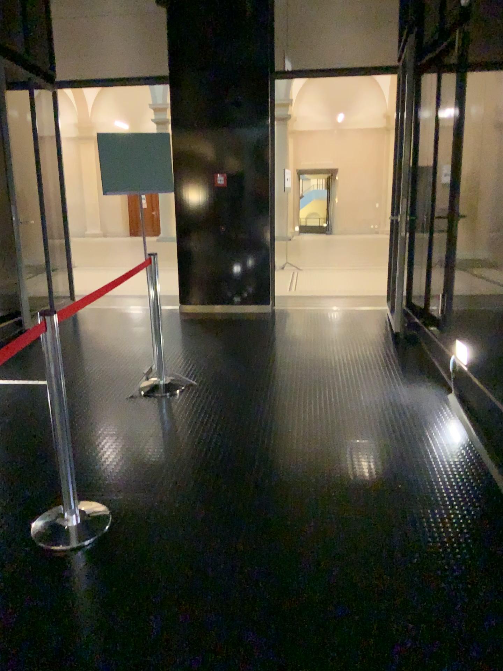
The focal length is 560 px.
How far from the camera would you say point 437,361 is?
13.2 ft

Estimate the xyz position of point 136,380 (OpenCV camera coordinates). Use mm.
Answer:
(-848, 385, 4125)

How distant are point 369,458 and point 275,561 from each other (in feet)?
3.34

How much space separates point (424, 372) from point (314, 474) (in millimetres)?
1605

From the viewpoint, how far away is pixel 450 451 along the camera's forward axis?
3.12 m

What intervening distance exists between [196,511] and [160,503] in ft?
0.63

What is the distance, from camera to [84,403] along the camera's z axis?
3.73 m

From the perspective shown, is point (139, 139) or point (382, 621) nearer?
point (382, 621)

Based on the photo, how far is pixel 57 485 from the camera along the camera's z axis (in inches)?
104

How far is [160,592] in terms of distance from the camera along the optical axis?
211cm

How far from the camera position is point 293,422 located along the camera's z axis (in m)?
3.56

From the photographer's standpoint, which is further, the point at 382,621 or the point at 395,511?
the point at 395,511

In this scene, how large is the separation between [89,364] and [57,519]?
1.75m

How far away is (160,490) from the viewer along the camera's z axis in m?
2.80

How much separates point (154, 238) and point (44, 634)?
2.67m

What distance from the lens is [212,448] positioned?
319 centimetres

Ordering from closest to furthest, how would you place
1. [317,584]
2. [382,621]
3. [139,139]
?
[382,621] < [317,584] < [139,139]

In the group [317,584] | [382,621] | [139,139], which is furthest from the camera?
[139,139]

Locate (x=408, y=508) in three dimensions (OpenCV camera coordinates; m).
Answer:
(0.74, 0.84, 2.59)

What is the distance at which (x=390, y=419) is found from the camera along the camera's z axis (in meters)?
3.54

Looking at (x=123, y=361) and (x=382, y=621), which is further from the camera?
(x=123, y=361)

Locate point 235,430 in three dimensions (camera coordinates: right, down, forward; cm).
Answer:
(-9, 62, 338)

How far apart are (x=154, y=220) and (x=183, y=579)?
8.28ft
